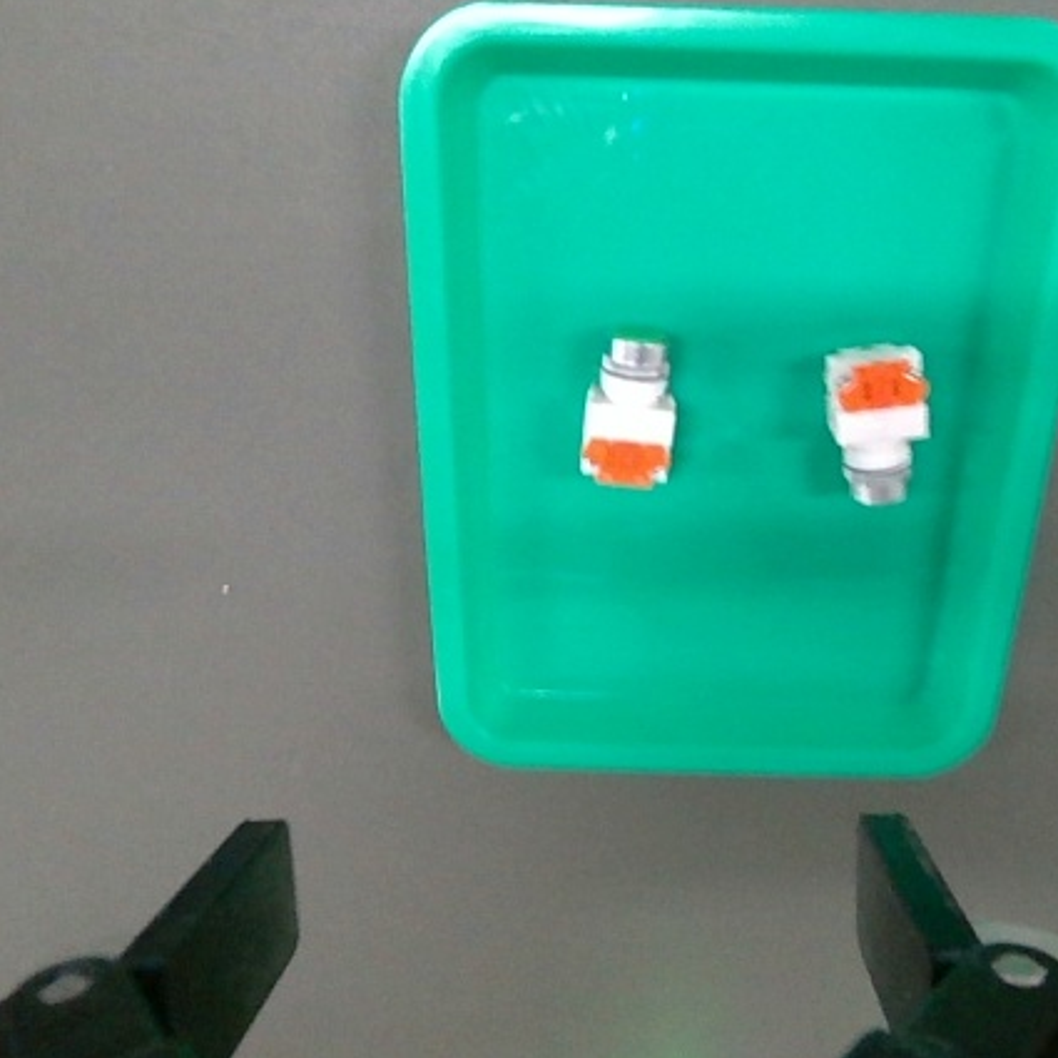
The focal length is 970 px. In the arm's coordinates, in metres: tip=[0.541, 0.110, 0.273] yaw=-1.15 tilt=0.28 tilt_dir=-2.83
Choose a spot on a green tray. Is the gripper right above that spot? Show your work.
Green tray: at (763, 187)
Spot straight below the gripper: (631, 442)
Error right in the image ≈ 0.055 m
Error up in the image ≈ 0.099 m
Image right, in the arm's axes = (cos(yaw), sin(yaw)) = (cos(-1.15), sin(-1.15)) = (0.408, -0.913)
Image up, in the arm's axes = (-sin(yaw), cos(yaw)) = (0.913, 0.408)
Move = error right * image right + error up * image up = 0.055 * (0.408, -0.913) + 0.099 * (0.913, 0.408) = (0.113, -0.010) m
New position = tip + move = (0.541, 0.110) + (0.113, -0.010) = (0.654, 0.100) m
Distance to move = sqrt(0.113^2 + (-0.010)^2) = 0.113 m
Lined up (within 0.02 m)? 0.113 >= 0.02, so no
